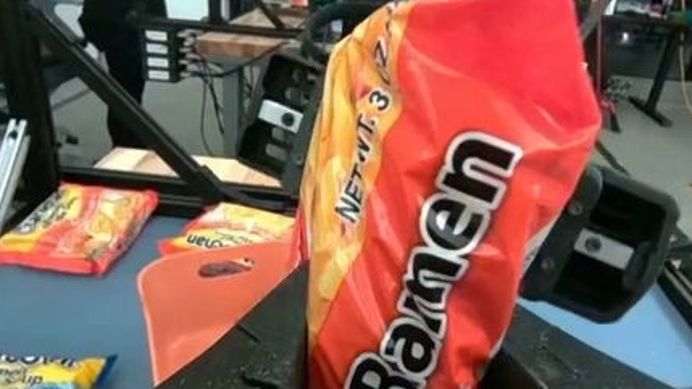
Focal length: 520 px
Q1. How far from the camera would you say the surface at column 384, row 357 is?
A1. Maybe 71 mm.

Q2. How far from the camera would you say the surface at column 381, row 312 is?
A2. Maybe 70 mm.

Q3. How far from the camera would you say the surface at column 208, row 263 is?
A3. Maybe 435 mm.

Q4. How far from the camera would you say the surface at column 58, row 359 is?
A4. Maybe 413 mm.

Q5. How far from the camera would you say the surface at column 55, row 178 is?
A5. Maybe 623 mm.

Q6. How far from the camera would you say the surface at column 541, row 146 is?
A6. Maybe 61 mm.

